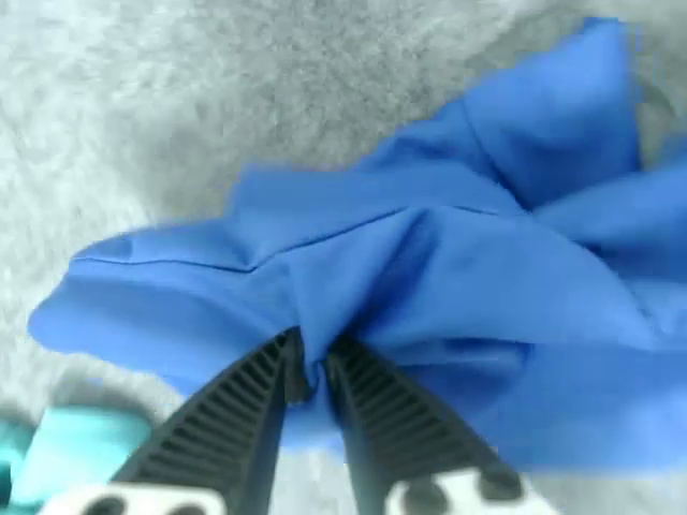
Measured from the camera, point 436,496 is 7.4 centimeters away.
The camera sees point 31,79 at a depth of 19.3 centimeters.
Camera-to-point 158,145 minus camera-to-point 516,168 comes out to 2.8 centimeters.
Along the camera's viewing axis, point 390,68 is 18.3 centimeters out.
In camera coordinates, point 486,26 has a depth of 17.8 centimeters.
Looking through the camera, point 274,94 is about 18.8 centimeters away.
